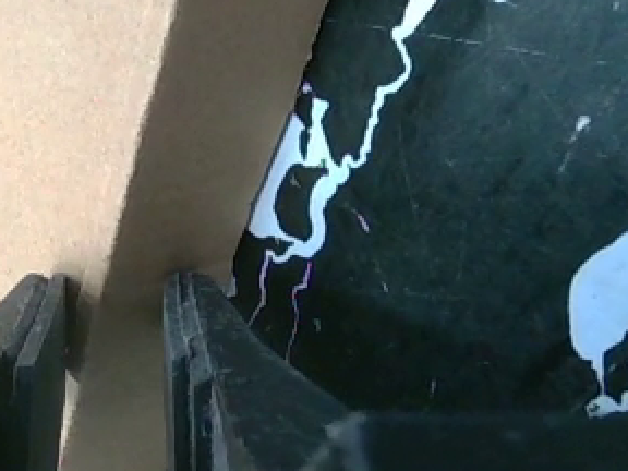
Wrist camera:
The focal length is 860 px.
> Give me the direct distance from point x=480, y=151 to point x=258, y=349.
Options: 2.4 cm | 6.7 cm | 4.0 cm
4.0 cm
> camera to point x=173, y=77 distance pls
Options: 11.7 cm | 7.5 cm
11.7 cm
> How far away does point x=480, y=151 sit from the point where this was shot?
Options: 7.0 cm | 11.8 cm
11.8 cm
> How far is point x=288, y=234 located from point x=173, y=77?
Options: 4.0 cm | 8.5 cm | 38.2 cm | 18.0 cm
4.0 cm
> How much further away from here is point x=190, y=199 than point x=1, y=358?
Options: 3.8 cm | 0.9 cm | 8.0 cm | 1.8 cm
3.8 cm
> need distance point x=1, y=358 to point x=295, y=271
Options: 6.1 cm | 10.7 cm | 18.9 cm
6.1 cm
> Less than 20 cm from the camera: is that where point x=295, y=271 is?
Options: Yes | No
Yes
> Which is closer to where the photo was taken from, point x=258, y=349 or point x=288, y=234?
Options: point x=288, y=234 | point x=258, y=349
point x=258, y=349
